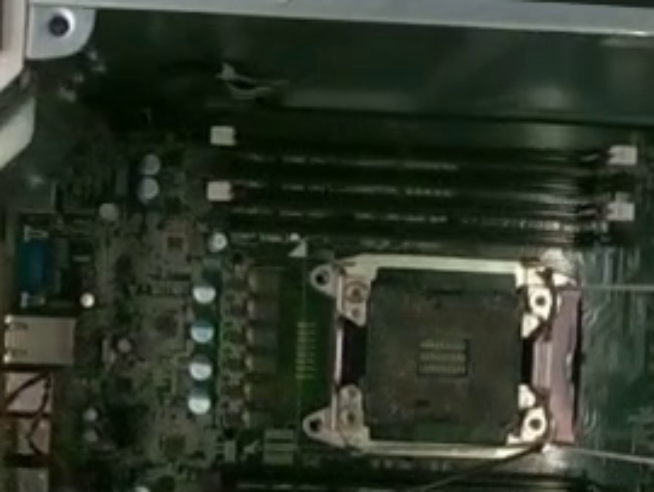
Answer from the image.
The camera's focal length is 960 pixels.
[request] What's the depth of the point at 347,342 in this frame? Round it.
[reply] around 37 centimeters
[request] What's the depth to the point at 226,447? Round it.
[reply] around 36 centimeters
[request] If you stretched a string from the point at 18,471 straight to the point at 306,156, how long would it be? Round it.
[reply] around 16 centimeters
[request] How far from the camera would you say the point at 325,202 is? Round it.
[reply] around 37 centimeters
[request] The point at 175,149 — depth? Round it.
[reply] around 37 centimeters
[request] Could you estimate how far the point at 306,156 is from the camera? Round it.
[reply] around 37 centimeters
